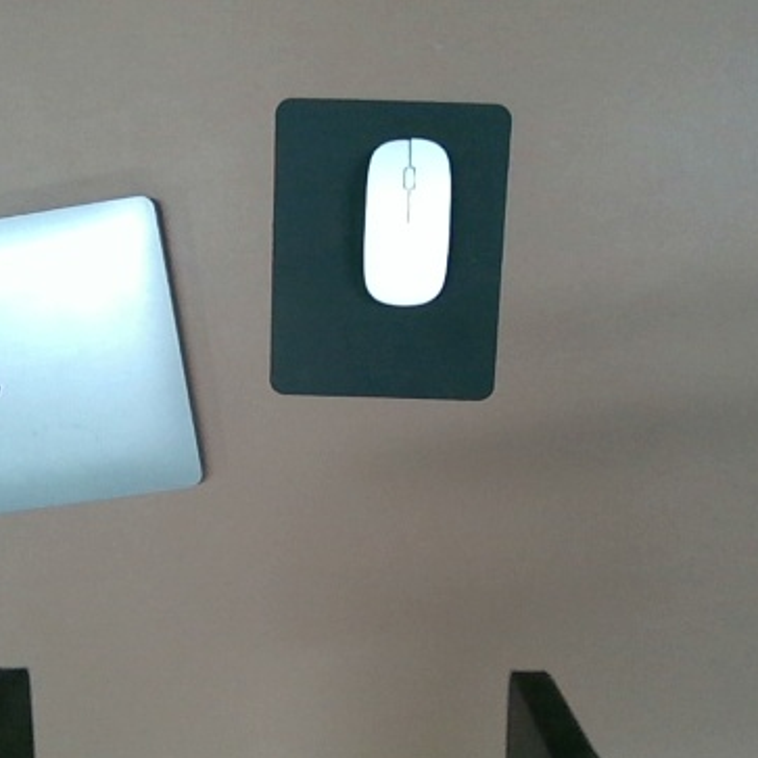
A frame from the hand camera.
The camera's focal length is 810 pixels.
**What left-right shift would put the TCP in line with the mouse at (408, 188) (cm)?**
7.0 cm to the right

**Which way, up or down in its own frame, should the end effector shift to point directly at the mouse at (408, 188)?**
up

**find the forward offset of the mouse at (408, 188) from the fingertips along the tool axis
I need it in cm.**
40.4 cm

